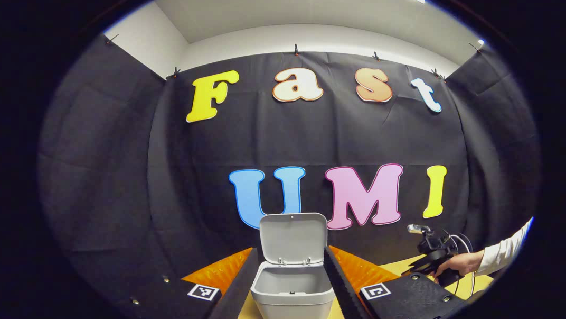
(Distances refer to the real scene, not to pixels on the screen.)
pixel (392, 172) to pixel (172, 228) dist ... 108.3 cm.
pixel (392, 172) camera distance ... 63.6 cm.
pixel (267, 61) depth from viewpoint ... 81.9 cm.
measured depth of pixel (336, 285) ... 8.4 cm.
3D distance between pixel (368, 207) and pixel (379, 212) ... 6.3 cm.
